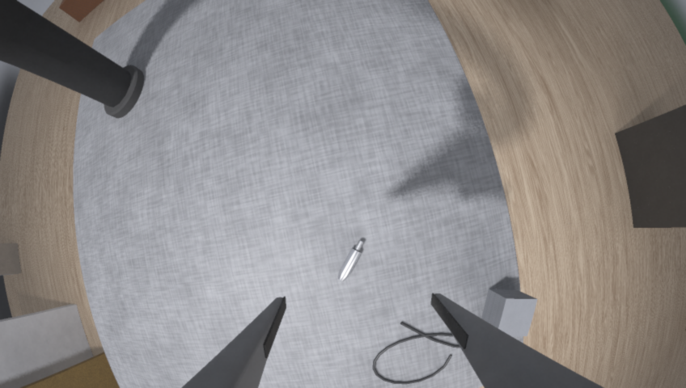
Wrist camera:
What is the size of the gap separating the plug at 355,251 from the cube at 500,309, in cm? 15.1 centimetres
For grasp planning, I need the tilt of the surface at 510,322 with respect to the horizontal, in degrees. 0°
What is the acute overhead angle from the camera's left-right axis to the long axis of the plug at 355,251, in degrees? 62°
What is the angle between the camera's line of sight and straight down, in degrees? 7°
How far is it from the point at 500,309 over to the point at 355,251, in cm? 16.1 centimetres
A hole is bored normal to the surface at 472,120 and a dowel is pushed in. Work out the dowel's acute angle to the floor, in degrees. 90°
